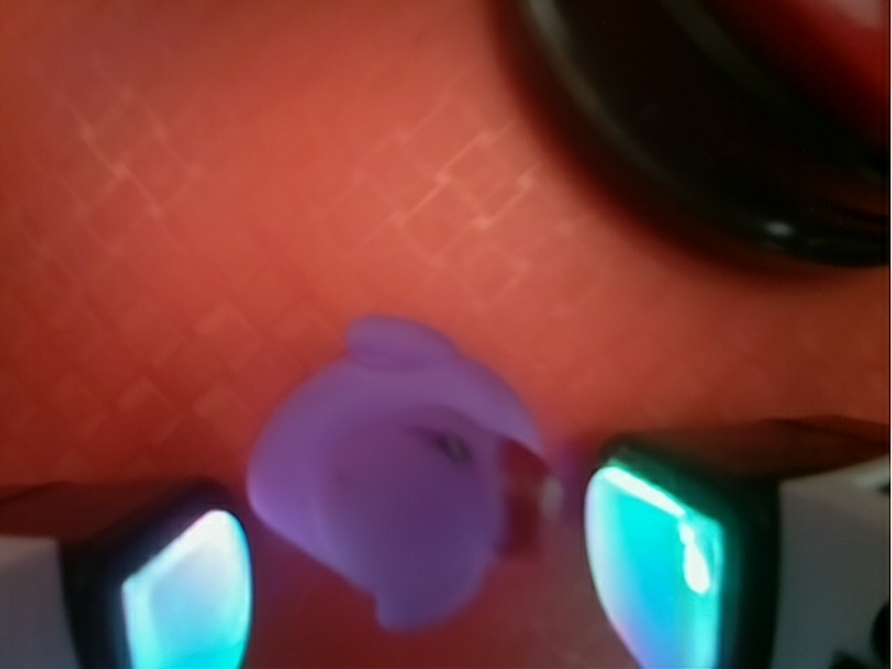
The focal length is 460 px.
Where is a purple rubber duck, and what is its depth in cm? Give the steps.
Pixel: (400, 470)
Edge pixels: (307, 384), (501, 554)
Size in pixels = √((501 − 307)² + (554 − 384)²) = 258 px
Physical size ≈ 3.7 cm
Distance from the camera = focal length × physical size ÷ size in pixels = 460 × 3.7 ÷ 258 = 6.6 cm
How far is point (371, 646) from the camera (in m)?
0.065
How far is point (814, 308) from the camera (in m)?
0.065
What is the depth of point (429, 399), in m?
0.063
